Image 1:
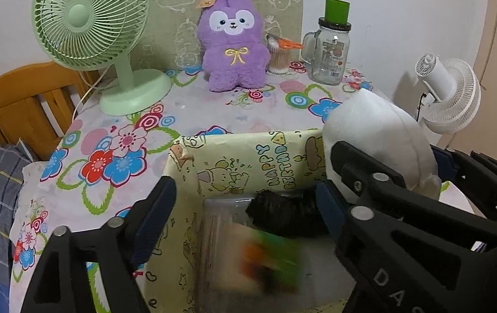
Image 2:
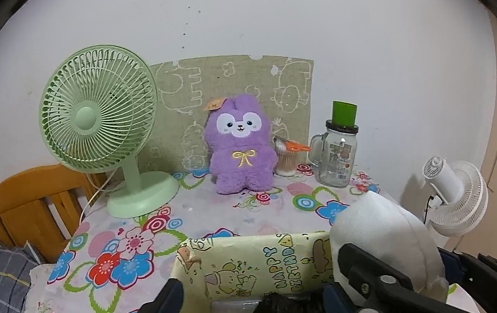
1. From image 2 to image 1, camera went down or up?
Down
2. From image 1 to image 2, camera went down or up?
Up
